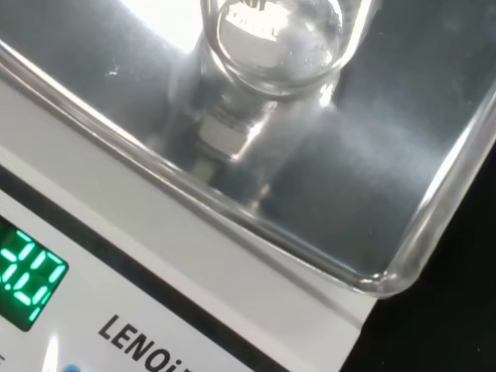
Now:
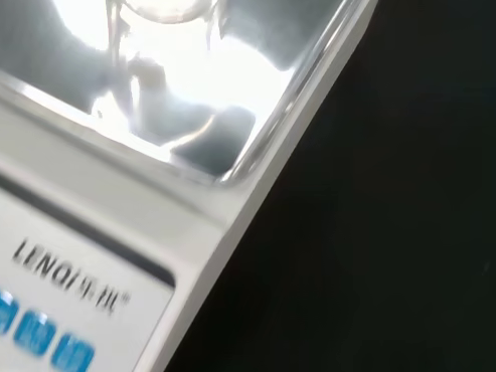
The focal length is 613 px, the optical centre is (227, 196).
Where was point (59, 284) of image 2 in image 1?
[154, 371]
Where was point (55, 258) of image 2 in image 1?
[151, 343]
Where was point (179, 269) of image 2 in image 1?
out of view
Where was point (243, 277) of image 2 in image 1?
hidden
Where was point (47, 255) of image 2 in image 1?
[141, 338]
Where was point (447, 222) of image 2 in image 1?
out of view
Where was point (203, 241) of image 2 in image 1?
[335, 343]
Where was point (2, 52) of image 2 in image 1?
[104, 79]
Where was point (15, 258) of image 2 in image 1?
[100, 335]
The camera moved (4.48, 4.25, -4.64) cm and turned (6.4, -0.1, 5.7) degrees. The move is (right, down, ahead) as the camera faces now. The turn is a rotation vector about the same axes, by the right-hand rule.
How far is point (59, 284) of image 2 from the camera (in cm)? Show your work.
In image 1: (154, 371)
Lens distortion: small
Corrected for the turn = (154, 371) rotated by (-6.4, 0.1, -5.7) degrees = (174, 454)
Shift in y = 454 - 284 = 170 px
Pixels from centre = 454 - 196 = 258 px
Depth = (focal length · move down - pixels from centre · move ahead) / shift = (613 · 4.25 - 258 · (-4.64)) / 170 = (2605.25 - (-1197.12)) / 170 = 3802.37 / 170 = 22.4 cm
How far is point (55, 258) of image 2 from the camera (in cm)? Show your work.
In image 1: (151, 343)
Lens distortion: small
Corrected for the turn = (151, 343) rotated by (-6.4, 0.1, -5.7) degrees = (168, 425)
Shift in y = 425 - 258 = 167 px
Pixels from centre = 425 - 196 = 229 px
Depth = (focal length · move down - pixels from centre · move ahead) / shift = (613 · 4.25 - 229 · (-4.64)) / 167 = (2605.25 - (-1062.56)) / 167 = 3667.81 / 167 = 22.0 cm
